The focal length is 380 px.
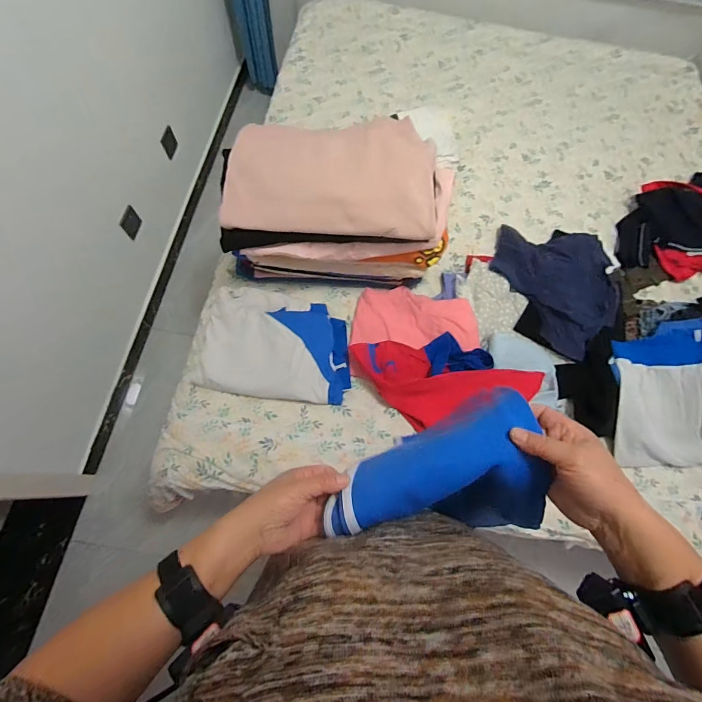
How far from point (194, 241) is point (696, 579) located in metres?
1.923

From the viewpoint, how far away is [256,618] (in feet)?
0.869

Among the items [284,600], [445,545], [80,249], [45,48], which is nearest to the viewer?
[284,600]

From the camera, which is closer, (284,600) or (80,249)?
(284,600)

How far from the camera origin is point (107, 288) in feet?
4.617

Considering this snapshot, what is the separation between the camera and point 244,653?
0.239 m

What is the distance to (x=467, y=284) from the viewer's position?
106.8cm

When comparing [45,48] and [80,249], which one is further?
[80,249]

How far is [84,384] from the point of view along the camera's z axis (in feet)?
4.437

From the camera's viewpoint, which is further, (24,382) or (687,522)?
(24,382)

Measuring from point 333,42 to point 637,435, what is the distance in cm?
162.8

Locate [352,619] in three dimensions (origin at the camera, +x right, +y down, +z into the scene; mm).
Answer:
(1, 172, 246)

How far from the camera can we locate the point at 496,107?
4.511ft

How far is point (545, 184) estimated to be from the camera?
1272 millimetres

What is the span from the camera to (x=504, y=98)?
1.390 metres

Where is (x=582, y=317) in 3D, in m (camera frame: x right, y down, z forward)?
(0.618, -0.089, 1.029)

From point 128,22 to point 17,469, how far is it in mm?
1463

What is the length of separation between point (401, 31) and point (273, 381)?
141.7 cm

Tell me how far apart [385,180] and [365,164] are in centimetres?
5.7

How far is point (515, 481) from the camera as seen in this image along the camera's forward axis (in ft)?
1.286

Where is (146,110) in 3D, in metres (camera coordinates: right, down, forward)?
(-0.759, -0.889, 1.425)

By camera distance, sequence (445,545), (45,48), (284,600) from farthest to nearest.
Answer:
(45,48)
(445,545)
(284,600)

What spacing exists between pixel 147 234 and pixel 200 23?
0.879 metres
